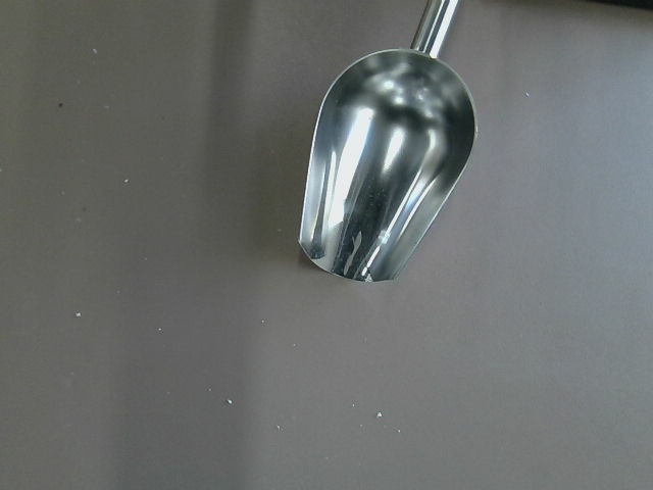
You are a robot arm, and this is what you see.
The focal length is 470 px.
How far back from the lens is the spot at pixel x=531, y=287, in centimeters? Number only.
Answer:
33.4
How much distance separates the camera from the scale, in centimeters? Number only.
Answer:
No scale in this image.
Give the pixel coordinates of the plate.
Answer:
Not in the image.
